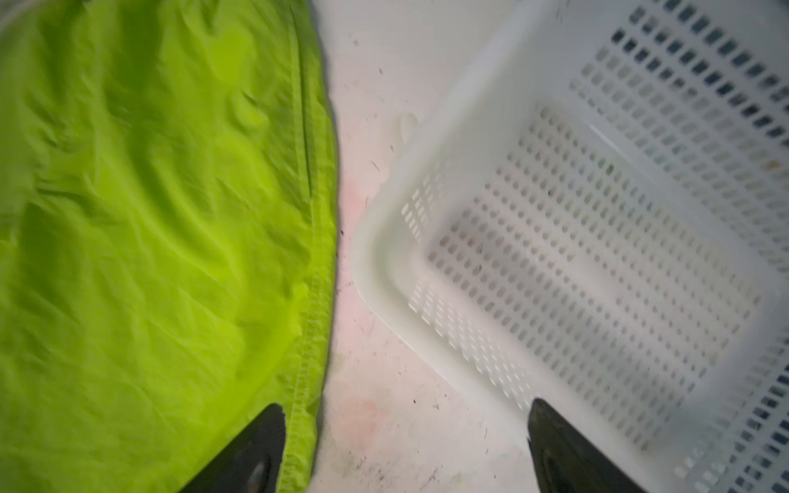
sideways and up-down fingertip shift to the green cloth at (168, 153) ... left 202 millimetres / up 53 millimetres
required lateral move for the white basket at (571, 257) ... right
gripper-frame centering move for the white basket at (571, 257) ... right 164 millimetres / down 32 millimetres
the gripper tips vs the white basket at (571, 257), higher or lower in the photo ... lower
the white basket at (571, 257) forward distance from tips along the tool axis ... 170 millimetres
